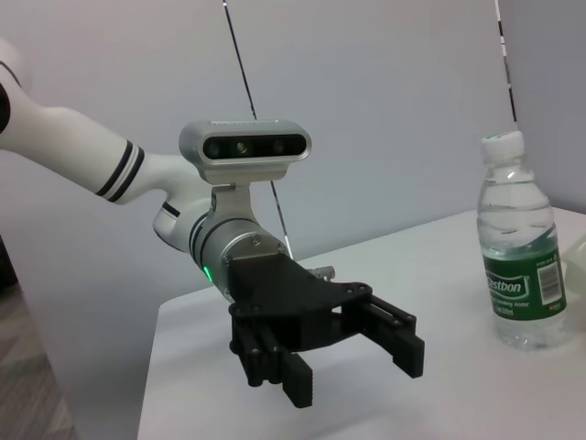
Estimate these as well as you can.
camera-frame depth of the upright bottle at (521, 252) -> 44.2 cm
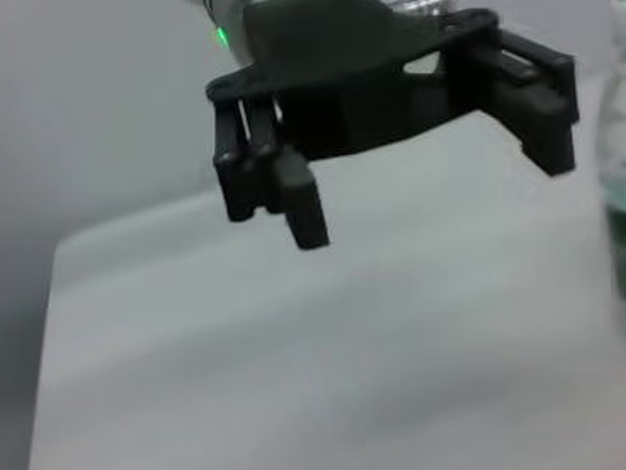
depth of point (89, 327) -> 72.0 cm
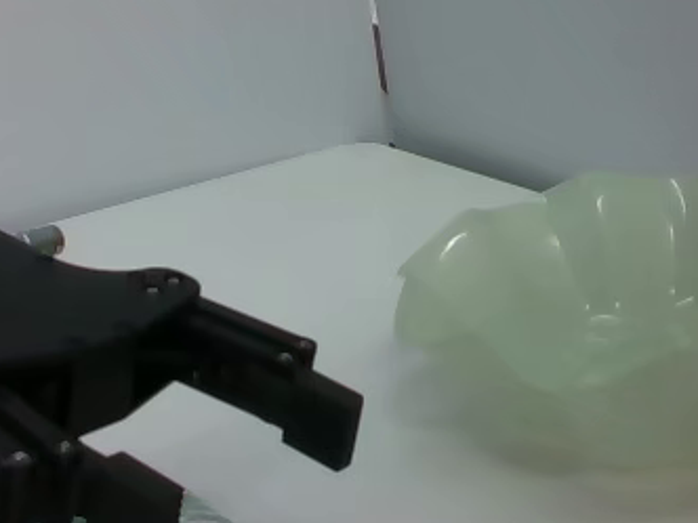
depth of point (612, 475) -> 45.1 cm
